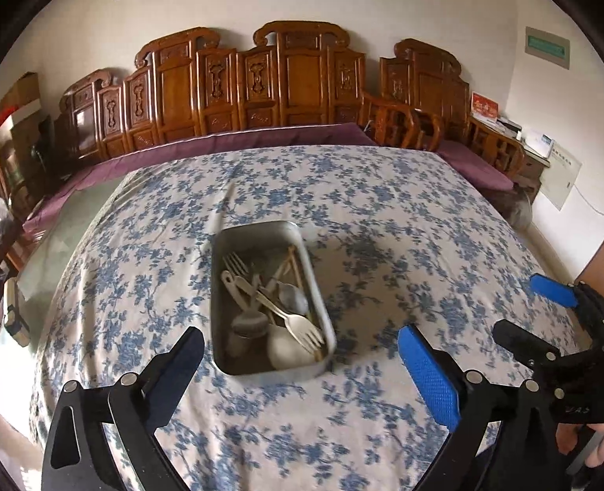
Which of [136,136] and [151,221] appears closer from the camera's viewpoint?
[151,221]

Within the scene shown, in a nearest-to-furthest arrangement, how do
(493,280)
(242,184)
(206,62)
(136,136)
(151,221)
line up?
1. (493,280)
2. (151,221)
3. (242,184)
4. (206,62)
5. (136,136)

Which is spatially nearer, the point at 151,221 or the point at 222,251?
the point at 222,251

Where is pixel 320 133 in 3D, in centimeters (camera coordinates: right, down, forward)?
(8.9, -54.9, 109.3)

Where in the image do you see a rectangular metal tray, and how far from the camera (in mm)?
[259,226], 344 mm

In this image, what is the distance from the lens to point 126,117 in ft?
3.292

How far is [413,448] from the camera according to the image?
0.557 feet

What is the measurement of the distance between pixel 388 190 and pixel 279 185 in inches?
9.77

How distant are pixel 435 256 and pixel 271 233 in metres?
0.282

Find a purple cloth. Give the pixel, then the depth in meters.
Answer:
[243, 140], 1.037 meters

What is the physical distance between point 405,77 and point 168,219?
1476 mm

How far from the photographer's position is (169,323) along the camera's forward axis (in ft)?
0.914

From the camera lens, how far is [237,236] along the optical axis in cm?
34.3

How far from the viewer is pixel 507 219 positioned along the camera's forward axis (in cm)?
108.7

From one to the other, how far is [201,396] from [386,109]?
3.828ft

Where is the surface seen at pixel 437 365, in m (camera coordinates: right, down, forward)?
(0.052, 0.045, 0.074)

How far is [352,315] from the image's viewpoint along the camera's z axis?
0.976 ft

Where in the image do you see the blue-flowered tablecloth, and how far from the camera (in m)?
(381, 212), 0.458 m

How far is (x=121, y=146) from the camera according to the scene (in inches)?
42.58

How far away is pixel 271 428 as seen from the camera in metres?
0.195
